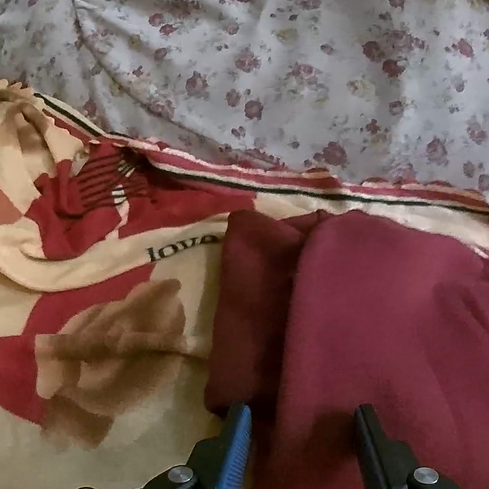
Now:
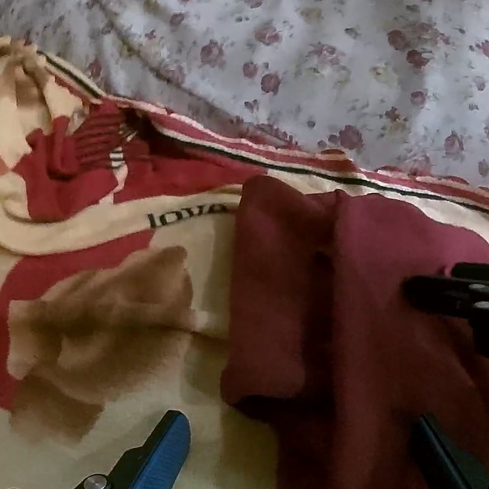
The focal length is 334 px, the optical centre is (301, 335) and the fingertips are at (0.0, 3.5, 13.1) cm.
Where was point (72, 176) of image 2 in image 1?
[79, 216]
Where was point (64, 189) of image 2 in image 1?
[73, 229]
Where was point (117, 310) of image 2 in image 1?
[123, 340]
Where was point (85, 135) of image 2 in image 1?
[86, 177]
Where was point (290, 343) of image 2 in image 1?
[258, 362]
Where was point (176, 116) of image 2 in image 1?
[169, 151]
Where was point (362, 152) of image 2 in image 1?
[347, 167]
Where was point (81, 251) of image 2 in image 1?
[92, 286]
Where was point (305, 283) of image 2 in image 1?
[278, 304]
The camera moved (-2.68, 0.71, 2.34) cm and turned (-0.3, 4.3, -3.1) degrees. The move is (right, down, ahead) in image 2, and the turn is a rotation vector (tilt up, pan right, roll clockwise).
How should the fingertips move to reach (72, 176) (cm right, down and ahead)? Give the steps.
Match in image 1: (79, 216)
Lens distortion: too large to triangulate
Depth ~ 19.1 cm
Right of the camera ~ -17.6 cm
Down from the camera ~ -12.3 cm
From the fingertips = (right, down, depth) - fingertips = (-17.6, -12.3, 19.1) - (0.0, 3.5, 13.1) = (-17.6, -15.8, 6.0) cm
Would the fingertips close on that exact spot? no
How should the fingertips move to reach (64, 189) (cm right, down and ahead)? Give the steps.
Match in image 1: (73, 229)
Lens distortion: too large to triangulate
Depth ~ 18.3 cm
Right of the camera ~ -17.4 cm
Down from the camera ~ -10.8 cm
From the fingertips = (right, down, depth) - fingertips = (-17.4, -10.8, 18.3) - (0.0, 3.5, 13.1) = (-17.4, -14.3, 5.2) cm
Would the fingertips close on that exact spot? no
